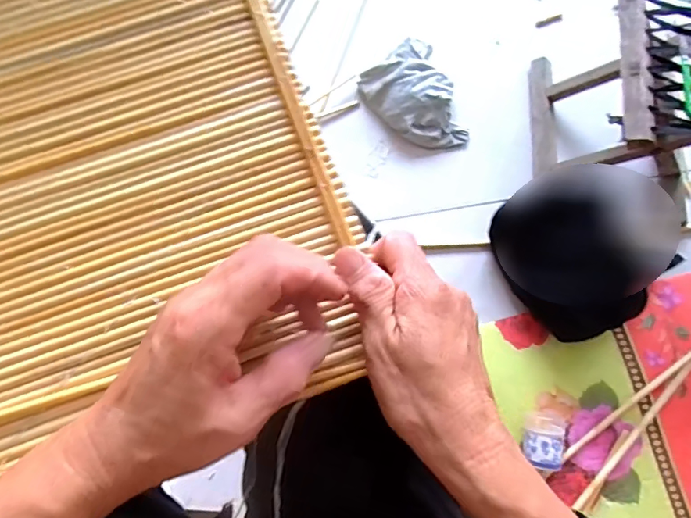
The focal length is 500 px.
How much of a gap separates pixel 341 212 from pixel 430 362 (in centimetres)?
10.6

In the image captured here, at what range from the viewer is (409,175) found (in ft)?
2.661

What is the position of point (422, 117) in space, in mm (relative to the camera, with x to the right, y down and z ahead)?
(122, -224, 788)

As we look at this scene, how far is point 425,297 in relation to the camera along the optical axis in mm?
266

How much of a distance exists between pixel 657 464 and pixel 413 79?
0.672 meters

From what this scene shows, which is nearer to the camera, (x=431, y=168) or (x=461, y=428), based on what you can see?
(x=461, y=428)

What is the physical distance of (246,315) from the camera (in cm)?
22.6

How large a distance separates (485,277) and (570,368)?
0.583 feet

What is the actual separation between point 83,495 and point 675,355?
79.0 centimetres

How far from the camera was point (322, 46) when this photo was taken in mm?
856

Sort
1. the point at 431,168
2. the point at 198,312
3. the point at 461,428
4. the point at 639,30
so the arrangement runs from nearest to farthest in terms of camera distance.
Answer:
1. the point at 198,312
2. the point at 461,428
3. the point at 639,30
4. the point at 431,168

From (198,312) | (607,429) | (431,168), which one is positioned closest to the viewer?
(198,312)

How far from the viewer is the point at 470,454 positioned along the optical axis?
24.5 cm

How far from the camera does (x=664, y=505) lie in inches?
27.57

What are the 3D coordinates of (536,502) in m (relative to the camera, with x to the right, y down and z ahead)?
(0.094, 0.120, 0.244)

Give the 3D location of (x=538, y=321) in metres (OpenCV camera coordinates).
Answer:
(0.289, 0.093, 0.744)

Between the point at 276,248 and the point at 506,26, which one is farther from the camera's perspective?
the point at 506,26

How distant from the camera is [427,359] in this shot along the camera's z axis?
25.2 centimetres

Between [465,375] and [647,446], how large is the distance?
2.042 ft

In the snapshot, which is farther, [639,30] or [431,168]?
[431,168]

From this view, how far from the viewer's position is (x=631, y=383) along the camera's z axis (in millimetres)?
723

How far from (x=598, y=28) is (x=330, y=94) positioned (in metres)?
0.472

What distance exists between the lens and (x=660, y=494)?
702 mm
